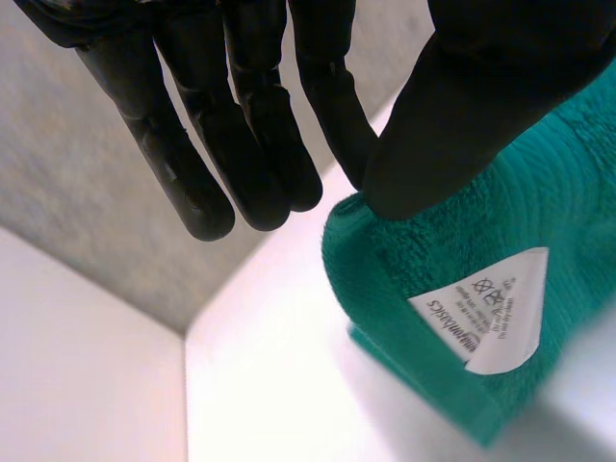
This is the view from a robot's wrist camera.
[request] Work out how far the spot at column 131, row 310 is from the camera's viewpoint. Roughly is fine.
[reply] 28 in
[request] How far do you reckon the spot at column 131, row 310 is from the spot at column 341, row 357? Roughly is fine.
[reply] 19 in
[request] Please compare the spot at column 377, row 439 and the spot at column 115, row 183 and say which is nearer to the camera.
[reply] the spot at column 377, row 439
